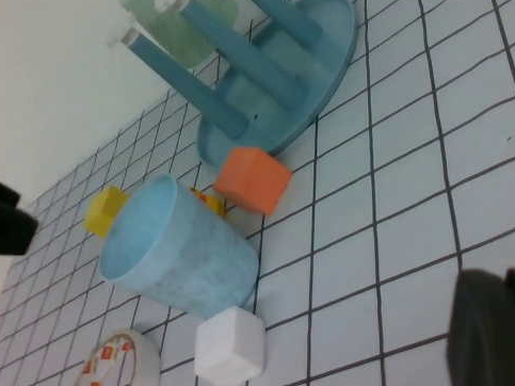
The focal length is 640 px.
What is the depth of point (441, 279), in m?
0.299
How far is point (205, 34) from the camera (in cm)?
44.1
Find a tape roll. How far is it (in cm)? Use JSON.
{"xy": [127, 342], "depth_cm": 43.4}
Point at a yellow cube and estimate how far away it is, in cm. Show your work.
Position in the image: (106, 205)
Endpoints: (91, 232), (117, 187)
Size in the image = sqrt((117 - 91)^2 + (232 - 187)^2) = 52 px
Physical size ≈ 4.4 cm
Depth = focal length * physical size / size in the image = 640 * 4.4 / 52 = 54.2 cm
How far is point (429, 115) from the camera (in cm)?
36.5
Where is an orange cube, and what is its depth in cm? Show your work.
Position in the image: (252, 180)
Endpoints: (224, 164), (282, 194)
Size in the image = sqrt((282 - 224)^2 + (194 - 164)^2) = 65 px
Physical size ≈ 4.3 cm
Depth = focal length * physical size / size in the image = 640 * 4.3 / 65 = 42.3 cm
